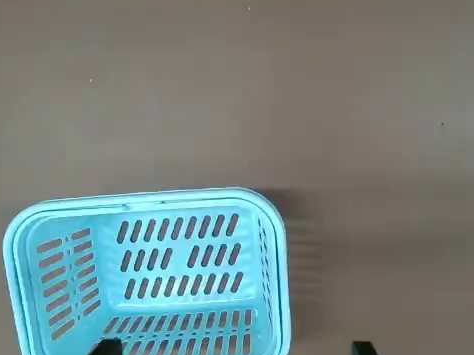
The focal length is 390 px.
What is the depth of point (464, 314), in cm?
63.9
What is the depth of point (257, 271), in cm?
62.5
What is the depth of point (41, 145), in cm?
59.8
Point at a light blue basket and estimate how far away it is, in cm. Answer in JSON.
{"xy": [176, 273], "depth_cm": 62.7}
